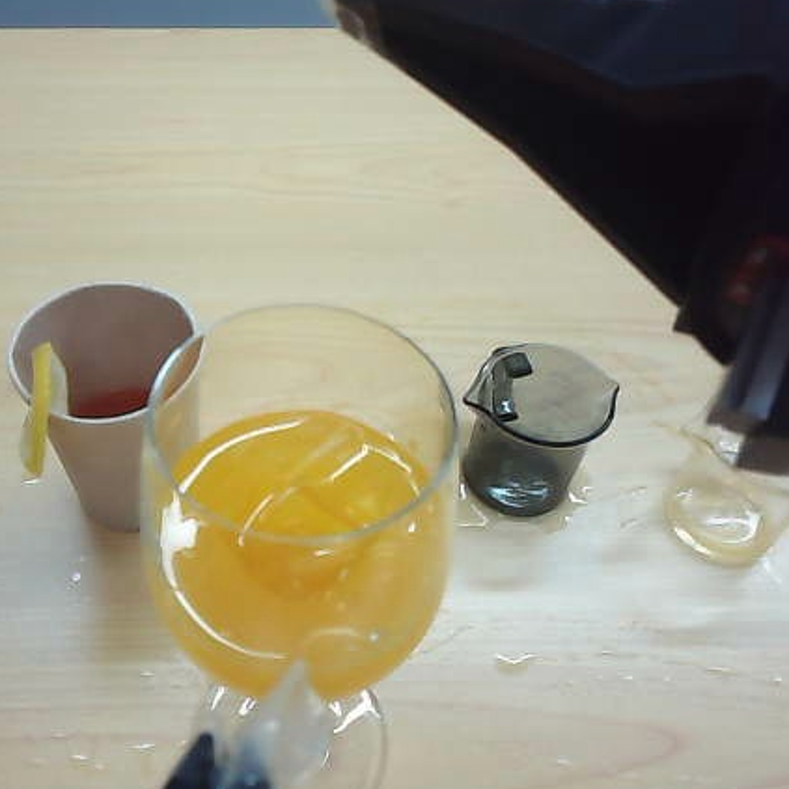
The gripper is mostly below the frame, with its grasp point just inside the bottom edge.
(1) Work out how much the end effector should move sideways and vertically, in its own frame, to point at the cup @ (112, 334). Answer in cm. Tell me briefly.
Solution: It's 7.6 centimeters left and 6.2 centimeters down.
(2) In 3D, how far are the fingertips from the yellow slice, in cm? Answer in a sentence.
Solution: The distance from the fingertips to the yellow slice is 23.1 centimeters.
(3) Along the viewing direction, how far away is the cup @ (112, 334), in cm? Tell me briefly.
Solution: The depth of the cup @ (112, 334) is 36.5 centimeters.
